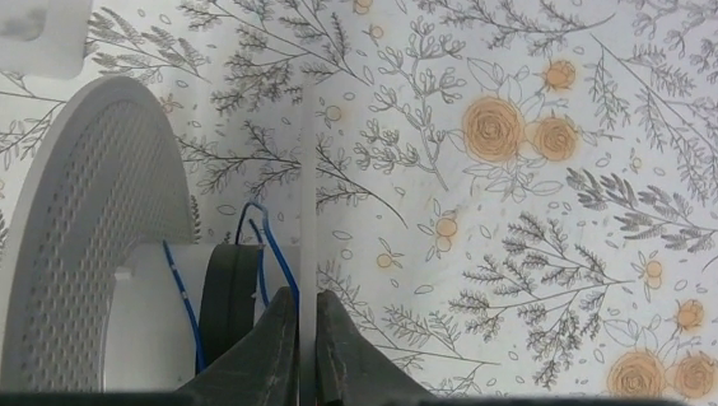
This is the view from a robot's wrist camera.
- distance camera to the surface at (251, 134): 31.0 centimetres.
- distance camera to the surface at (537, 74): 35.1 centimetres.
- distance camera to the surface at (554, 217): 34.8 centimetres.
- distance camera to the surface at (562, 266): 34.7 centimetres.
- distance camera to the surface at (210, 5): 31.0 centimetres.
- distance camera to the surface at (74, 66): 29.1 centimetres.
